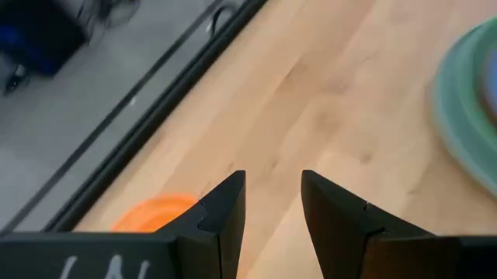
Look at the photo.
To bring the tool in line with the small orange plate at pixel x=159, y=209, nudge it left.
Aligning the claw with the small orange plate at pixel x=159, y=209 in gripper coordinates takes 0.110 m to the left and 0.107 m down.
